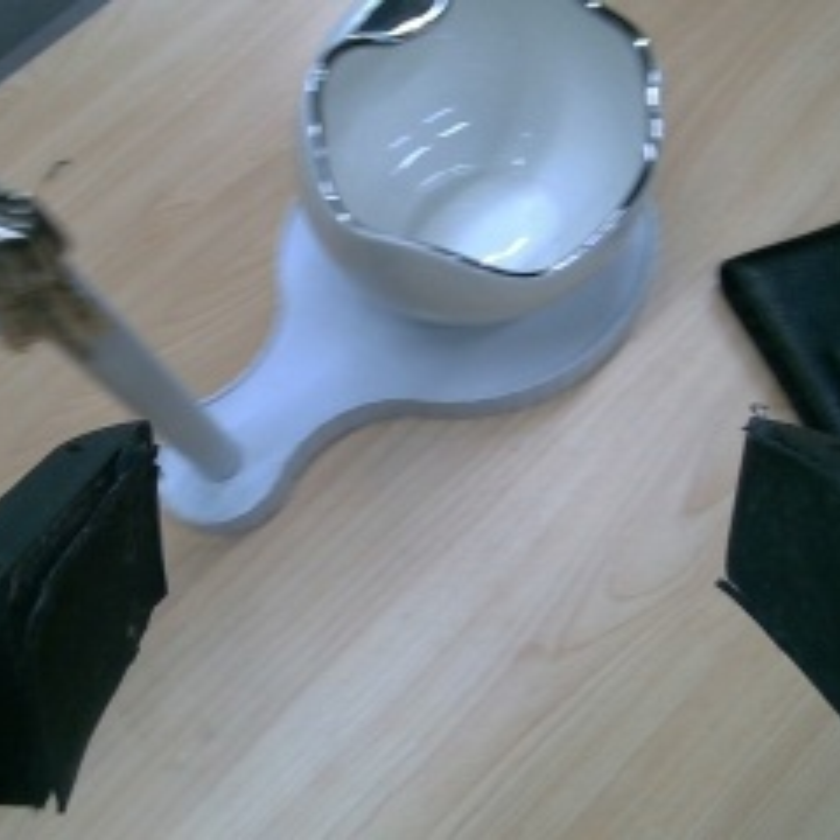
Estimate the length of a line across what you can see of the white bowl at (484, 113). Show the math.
True span: about 12.4 cm
Opposite edges: (302, 162), (652, 162)
Span in the image = 652 - 302 = 350 px
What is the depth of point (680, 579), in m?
0.274
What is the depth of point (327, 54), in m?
0.262
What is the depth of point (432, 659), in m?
0.279
